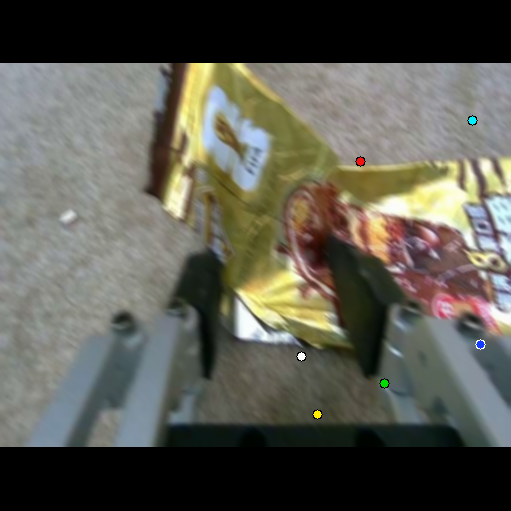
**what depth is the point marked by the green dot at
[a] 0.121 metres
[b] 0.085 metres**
b

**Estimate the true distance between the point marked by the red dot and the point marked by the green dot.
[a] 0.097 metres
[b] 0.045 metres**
a

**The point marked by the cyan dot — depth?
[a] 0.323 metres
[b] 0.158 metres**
b

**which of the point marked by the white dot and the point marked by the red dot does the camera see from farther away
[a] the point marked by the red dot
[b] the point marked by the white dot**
a

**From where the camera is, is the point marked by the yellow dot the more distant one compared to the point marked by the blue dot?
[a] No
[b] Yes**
b

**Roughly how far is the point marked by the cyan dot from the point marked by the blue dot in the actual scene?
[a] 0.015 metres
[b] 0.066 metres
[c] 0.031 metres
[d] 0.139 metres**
d

